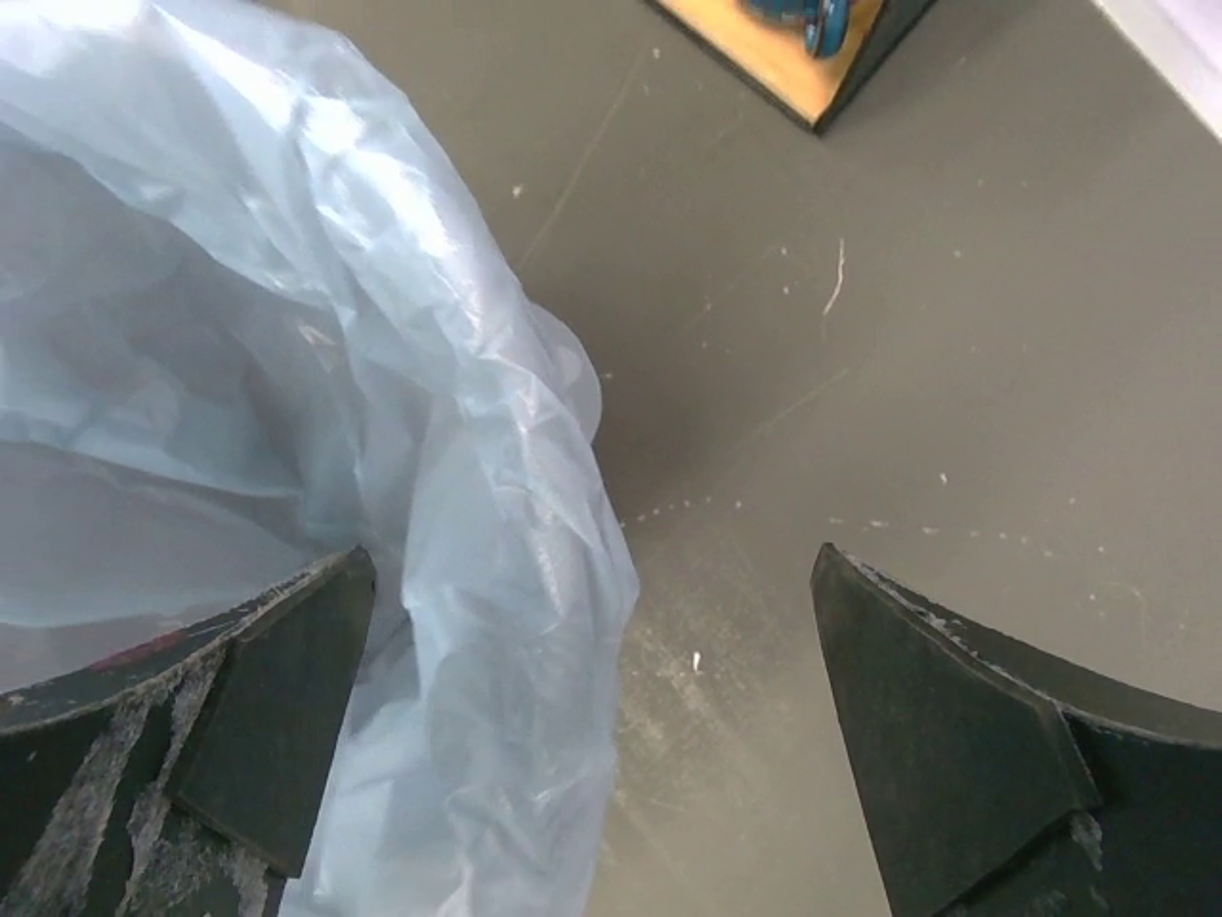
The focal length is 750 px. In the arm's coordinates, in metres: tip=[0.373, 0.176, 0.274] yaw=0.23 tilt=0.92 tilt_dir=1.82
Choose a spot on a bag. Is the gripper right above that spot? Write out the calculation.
Bag: at (235, 411)
Going straight down, the gripper lands at: (592, 566)
Error right in the image ≈ -0.155 m
Error up in the image ≈ 0.049 m
Image right, in the arm's axes = (cos(yaw), sin(yaw)) = (cos(0.23), sin(0.23)) = (0.974, 0.228)
Image up, in the arm's axes = (-sin(yaw), cos(yaw)) = (-0.228, 0.974)
Move = error right × image right + error up × image up = -0.155 × (0.974, 0.228) + 0.049 × (-0.228, 0.974) = (-0.162, 0.012) m
Target = tip + move = (0.373, 0.176) + (-0.162, 0.012) = (0.211, 0.188) m
Distance to move = √((-0.162)² + 0.012²) = 0.162 m
Lined up (within 0.02 m)? 0.162 ≥ 0.02, so no
